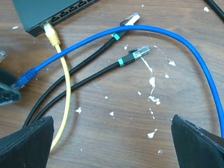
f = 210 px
what depth is the yellow plug at pixel [50, 30] at
Report lengths in cm. Round it.
Answer: 29 cm
how far away is the yellow plug at pixel [50, 30] from the spot at pixel [156, 1]
Report lengths in cm. Round it.
Answer: 15 cm
What's the camera depth reading for the spot at pixel [46, 19] (cm)? Round it.
Answer: 29 cm
Estimate the depth separation of the spot at pixel [18, 82] relative to the spot at pixel [220, 120]. Report lengths in cm. Round it.
Answer: 4 cm
Tell me the distance from the viewpoint to the spot at pixel [156, 1]. Report lengths in cm. Round it.
Answer: 29 cm
dist the spot at pixel [18, 82] to the spot at pixel [46, 19] (cm)? Round it.
Answer: 9 cm
The spot at pixel [150, 155] is how far from the camera (cm)? Round it.
Answer: 27 cm
